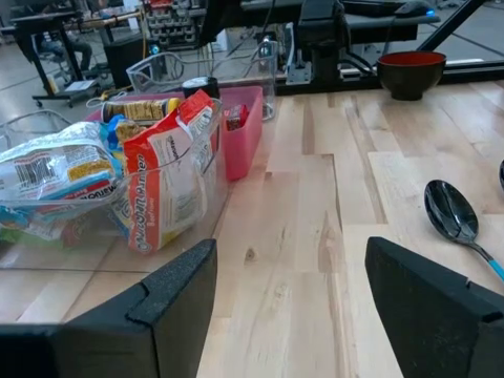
<question>Left or right: where is the spoon at (453, 218) relative to the jaws?</question>
<answer>Right, that's it.</answer>
<question>How far should I advance the hand so its fingertips are level with the spoon at (453, 218)?</question>
<answer>It's 17.3 centimetres.</answer>
